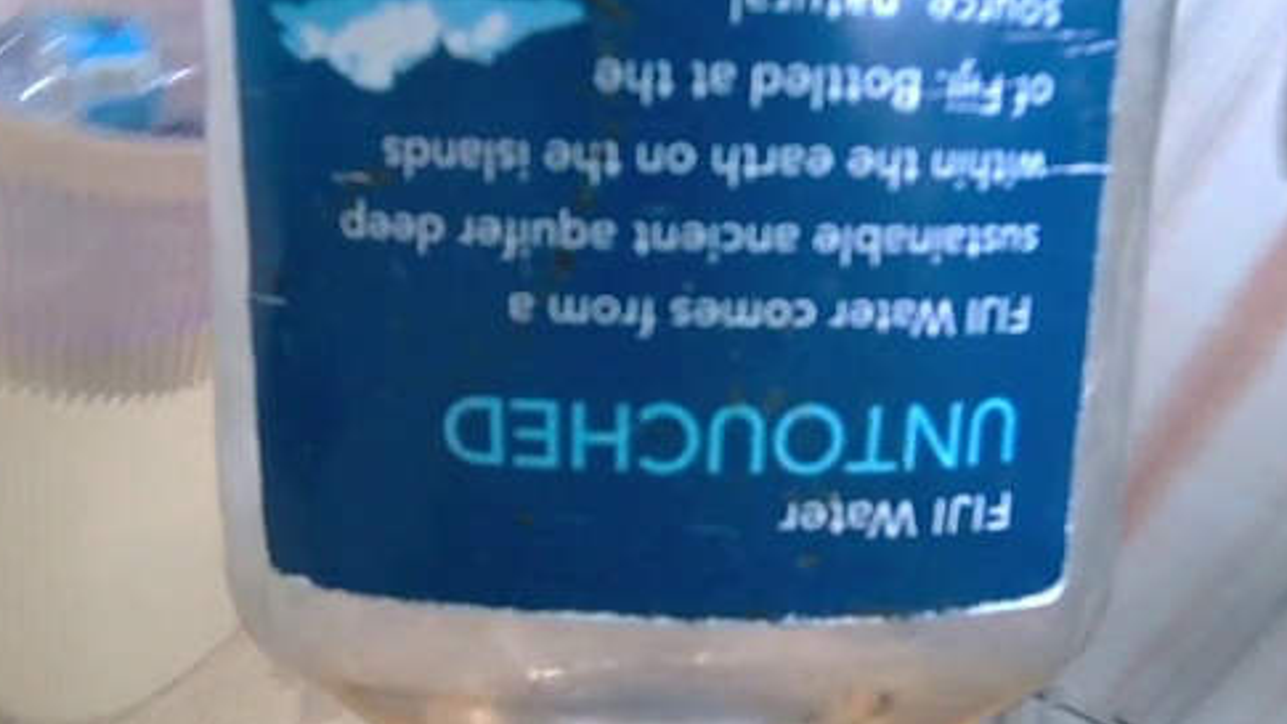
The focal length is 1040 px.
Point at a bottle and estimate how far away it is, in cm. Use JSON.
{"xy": [683, 147], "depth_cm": 5.0}
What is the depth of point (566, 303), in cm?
5.2
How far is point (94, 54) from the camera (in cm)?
39.6
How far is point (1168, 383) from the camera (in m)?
0.621
